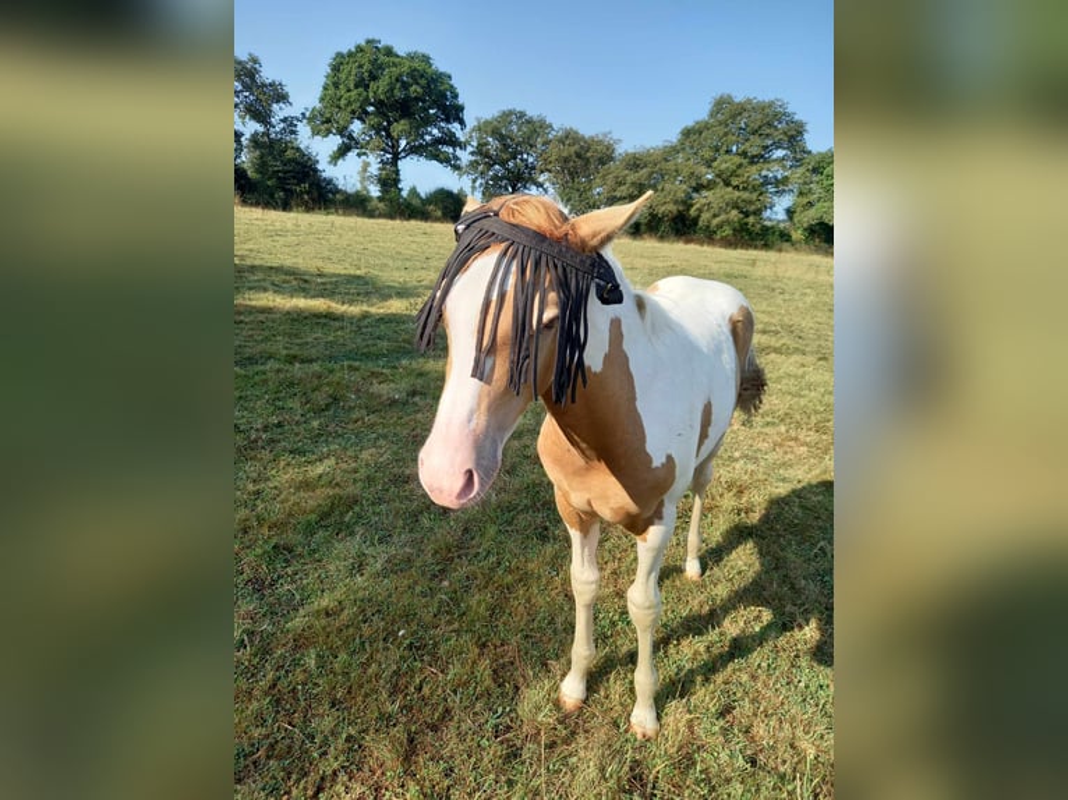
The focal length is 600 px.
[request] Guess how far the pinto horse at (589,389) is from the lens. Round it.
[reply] 144 cm
